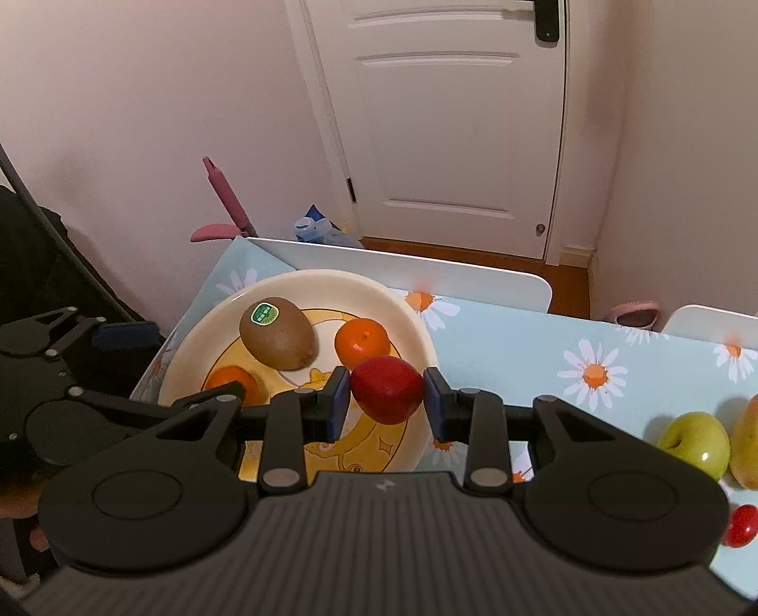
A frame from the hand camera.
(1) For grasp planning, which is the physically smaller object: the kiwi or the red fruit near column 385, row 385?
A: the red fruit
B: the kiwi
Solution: A
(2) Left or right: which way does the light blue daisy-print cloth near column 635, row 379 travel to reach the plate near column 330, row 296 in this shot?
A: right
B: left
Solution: B
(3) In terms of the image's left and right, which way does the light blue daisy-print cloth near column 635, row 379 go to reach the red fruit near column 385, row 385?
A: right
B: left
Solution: B
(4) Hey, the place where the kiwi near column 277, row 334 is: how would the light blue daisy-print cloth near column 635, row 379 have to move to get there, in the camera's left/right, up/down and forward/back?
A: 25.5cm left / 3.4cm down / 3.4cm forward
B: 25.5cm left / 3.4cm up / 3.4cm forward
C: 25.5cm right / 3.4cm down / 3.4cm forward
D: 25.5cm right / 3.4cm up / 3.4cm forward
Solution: B
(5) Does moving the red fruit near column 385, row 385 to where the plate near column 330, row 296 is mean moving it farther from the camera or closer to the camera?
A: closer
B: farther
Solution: B
